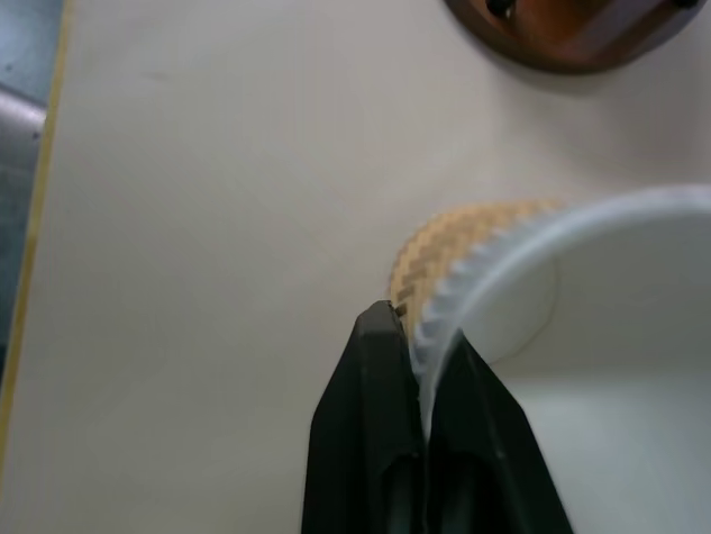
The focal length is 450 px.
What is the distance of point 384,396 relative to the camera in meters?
0.061

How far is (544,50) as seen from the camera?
15.2cm

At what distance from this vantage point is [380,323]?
75mm

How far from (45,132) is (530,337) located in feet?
0.533

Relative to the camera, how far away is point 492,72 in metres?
0.158

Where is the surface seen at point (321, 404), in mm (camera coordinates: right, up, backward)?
(-5, -20, -65)

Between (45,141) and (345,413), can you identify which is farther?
(45,141)

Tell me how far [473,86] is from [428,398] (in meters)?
0.127

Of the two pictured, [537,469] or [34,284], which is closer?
[537,469]

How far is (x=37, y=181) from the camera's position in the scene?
0.461 feet

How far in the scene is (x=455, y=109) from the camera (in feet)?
0.512

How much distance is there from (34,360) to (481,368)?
14.7cm

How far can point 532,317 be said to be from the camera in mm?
121

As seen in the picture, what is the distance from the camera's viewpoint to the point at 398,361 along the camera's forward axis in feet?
0.217

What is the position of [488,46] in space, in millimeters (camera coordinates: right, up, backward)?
(47, 78, -157)

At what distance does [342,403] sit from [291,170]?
4.14 inches

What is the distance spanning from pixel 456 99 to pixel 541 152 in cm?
3.6

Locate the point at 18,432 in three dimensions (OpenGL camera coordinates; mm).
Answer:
(-111, -54, -142)

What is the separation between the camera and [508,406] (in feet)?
0.205

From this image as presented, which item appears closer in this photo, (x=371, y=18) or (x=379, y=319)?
(x=379, y=319)
